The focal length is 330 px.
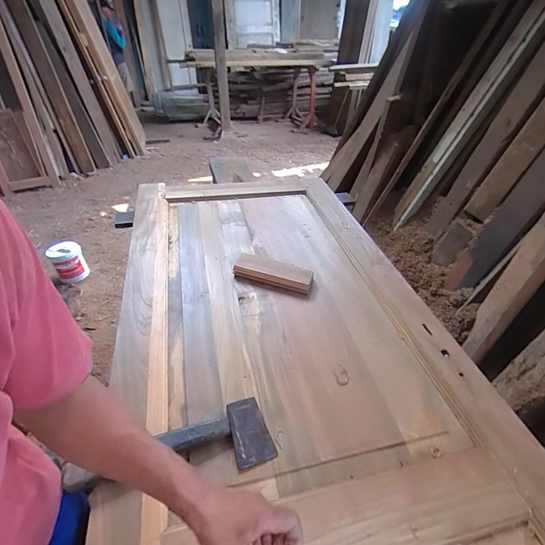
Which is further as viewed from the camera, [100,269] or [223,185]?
[100,269]

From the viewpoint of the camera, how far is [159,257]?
39.59 inches

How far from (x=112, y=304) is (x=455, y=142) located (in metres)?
1.924

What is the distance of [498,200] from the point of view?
119.0cm

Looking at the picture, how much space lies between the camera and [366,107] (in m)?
2.277

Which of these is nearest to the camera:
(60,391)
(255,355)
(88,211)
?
(60,391)

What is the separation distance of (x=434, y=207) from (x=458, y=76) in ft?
2.747

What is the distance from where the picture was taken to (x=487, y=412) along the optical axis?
0.679m

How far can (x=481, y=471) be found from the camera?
59.0 cm

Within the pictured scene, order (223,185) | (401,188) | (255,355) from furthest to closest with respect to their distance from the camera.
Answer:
(401,188) → (223,185) → (255,355)

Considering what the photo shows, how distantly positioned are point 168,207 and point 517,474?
1205 mm

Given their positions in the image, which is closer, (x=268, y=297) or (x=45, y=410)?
(x=45, y=410)

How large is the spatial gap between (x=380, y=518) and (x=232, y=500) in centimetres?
28.8

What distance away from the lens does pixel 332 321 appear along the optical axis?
0.855m

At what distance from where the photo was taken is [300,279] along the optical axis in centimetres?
91.8

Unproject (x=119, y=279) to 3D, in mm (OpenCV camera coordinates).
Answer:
(-920, 45, 1993)

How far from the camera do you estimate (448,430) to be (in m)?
0.652

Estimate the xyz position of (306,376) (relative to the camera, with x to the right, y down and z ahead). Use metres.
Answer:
(0.074, 0.227, 0.724)

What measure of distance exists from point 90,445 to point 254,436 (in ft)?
0.978

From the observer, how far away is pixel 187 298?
889 millimetres

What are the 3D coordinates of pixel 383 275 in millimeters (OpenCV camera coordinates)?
(339, 9, 1012)

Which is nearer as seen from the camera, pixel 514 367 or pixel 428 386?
pixel 428 386

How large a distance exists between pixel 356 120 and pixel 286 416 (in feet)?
7.591
